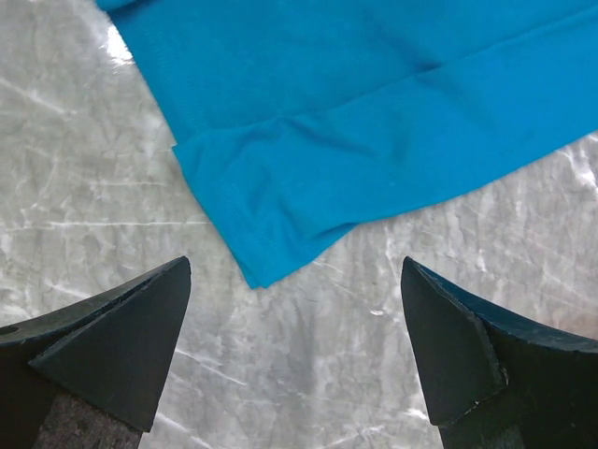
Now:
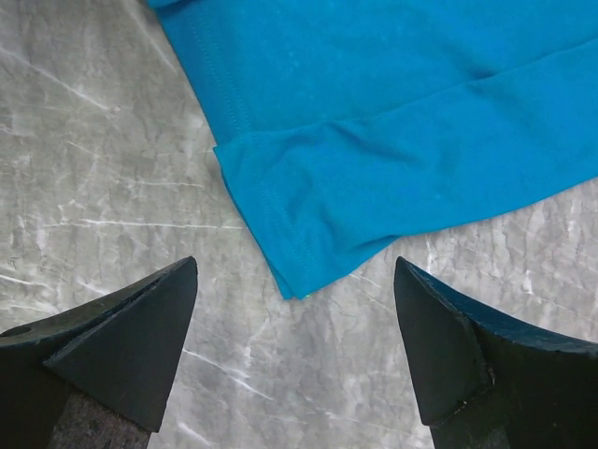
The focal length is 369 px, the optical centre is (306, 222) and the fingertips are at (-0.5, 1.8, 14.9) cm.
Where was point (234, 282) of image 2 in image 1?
[202, 274]
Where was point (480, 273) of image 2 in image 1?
[436, 254]
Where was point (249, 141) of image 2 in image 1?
[206, 139]
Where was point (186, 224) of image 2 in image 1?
[151, 222]
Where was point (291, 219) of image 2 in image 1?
[253, 212]
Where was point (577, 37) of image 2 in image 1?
[514, 31]
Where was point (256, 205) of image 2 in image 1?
[218, 201]
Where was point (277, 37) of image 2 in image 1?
[229, 37]
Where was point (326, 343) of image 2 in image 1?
[294, 328]
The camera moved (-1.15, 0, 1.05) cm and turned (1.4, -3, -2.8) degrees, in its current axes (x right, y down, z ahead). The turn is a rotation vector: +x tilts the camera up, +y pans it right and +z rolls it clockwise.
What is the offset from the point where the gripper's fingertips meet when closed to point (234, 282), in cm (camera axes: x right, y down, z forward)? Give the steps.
Match in image 1: (202, 274)
Lens distortion: small, but the shift is too small to rely on once the turn is undone
Depth by eye ≈ 21.3 cm
Right of the camera = (x − centre x) × depth ÷ focal length = (234 − 306) × 21.3 ÷ 369 = -4.2 cm
Down from the camera = (y − centre y) × depth ÷ focal length = (282 − 222) × 21.3 ÷ 369 = 3.5 cm
From the fingertips = (right, down, depth) − fingertips = (-4.2, 3.5, 21.3) − (-0.5, 1.8, 14.9) = (-3.7, 1.7, 6.4) cm
If I closed now, would that point be between the fingertips? no
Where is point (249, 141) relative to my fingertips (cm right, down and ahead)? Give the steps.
Match in image 1: (206, 139)
Lens distortion: small
With the camera's turn undone = (206, 139) rotated by (-1.4, 3, 2.8) degrees = (231, 145)
Shift in x = 231 − 249 = -18 px
Pixels from centre = 231 − 306 = -75 px
Depth = (focal length × move right − pixels from centre × move ahead) ÷ shift = (369 × (-1.15) − (-75) × 1.05) ÷ (-18) = (-424.35 − (-78.75)) ÷ (-18) = -345.6 ÷ (-18) = 19.2 cm
Right of the camera = (x − centre x) × depth ÷ focal length = (249 − 306) × 19.2 ÷ 369 = -3.0 cm
Down from the camera = (y − centre y) × depth ÷ focal length = (141 − 222) × 19.2 ÷ 369 = -4.2 cm
From the fingertips = (right, down, depth) − fingertips = (-3.0, -4.2, 19.2) − (-0.5, 1.8, 14.9) = (-2.5, -6.0, 4.3) cm
If I closed now, would that point be between the fingertips? no
